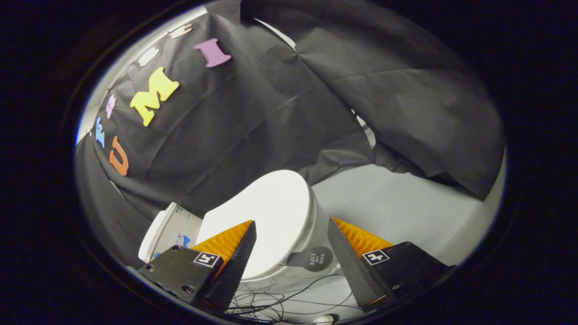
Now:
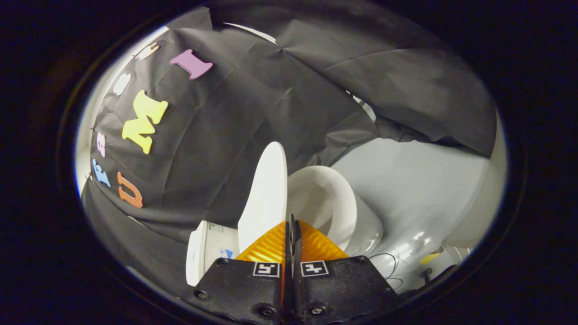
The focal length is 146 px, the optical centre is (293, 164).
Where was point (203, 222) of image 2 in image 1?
[173, 204]
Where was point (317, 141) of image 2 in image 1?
[310, 154]
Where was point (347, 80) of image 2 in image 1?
[352, 97]
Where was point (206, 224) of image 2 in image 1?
[175, 206]
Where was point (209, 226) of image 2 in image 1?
[176, 209]
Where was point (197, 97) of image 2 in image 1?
[206, 85]
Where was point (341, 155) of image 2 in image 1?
[330, 174]
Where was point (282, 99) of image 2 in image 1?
[285, 105]
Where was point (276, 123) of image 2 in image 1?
[273, 127]
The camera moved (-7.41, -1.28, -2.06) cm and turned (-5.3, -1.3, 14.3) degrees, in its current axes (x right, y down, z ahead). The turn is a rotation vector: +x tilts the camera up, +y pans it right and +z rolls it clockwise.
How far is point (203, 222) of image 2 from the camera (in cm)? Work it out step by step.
Match in image 1: (173, 204)
Lens distortion: too large to triangulate
Depth by eye ~ 48.2 cm
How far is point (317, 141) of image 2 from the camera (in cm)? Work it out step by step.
Match in image 1: (310, 154)
Lens distortion: small
With the camera's turn undone = (310, 154) rotated by (5.3, 1.3, -14.3) degrees = (309, 136)
Disparity in x = 309 - 317 = -8 px, too small to triangulate
Depth by eye ~ 106.8 cm
